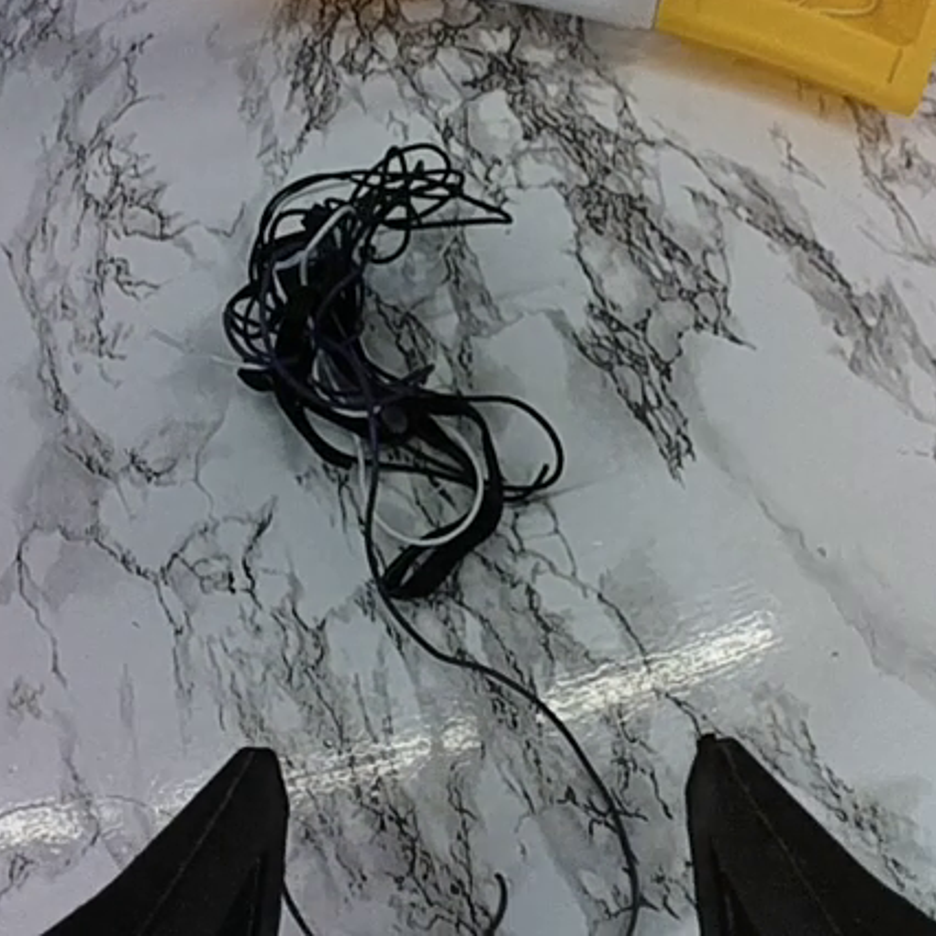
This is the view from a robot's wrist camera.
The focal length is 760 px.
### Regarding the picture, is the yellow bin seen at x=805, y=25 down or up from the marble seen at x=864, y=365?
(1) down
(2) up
2

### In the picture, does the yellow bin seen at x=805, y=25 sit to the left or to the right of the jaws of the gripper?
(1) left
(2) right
2

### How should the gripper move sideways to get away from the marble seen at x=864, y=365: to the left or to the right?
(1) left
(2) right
1

